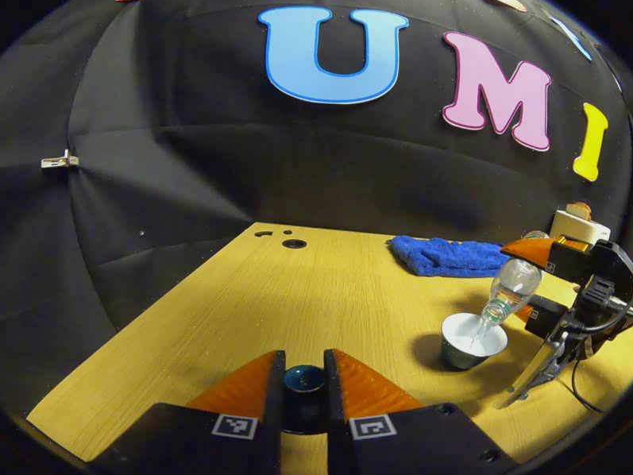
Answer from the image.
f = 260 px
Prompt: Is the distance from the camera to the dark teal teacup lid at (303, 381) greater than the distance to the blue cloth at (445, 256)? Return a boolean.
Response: false

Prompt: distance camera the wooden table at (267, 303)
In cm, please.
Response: 33.4cm.

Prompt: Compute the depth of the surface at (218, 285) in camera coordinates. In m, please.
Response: 0.366m, roughly.

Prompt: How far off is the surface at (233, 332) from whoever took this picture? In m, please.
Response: The surface at (233, 332) sits about 0.260m away.

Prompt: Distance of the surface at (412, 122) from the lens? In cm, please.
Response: About 47.7cm.

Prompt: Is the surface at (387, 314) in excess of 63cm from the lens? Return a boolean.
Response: false

